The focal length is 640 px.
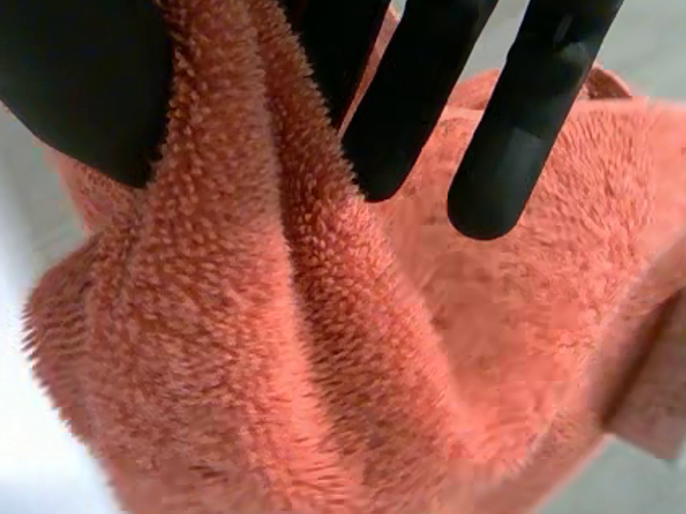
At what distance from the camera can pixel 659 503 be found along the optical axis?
55.9cm

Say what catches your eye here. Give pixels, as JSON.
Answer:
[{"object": "towel", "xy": [357, 355]}]

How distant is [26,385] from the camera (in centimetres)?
48.7

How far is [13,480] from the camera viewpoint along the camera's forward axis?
1.348 ft

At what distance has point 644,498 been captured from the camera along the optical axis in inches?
22.05

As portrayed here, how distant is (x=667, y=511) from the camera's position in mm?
558

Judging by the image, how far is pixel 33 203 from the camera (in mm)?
624

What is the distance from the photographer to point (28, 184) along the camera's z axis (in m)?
0.63

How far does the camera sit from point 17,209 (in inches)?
24.52
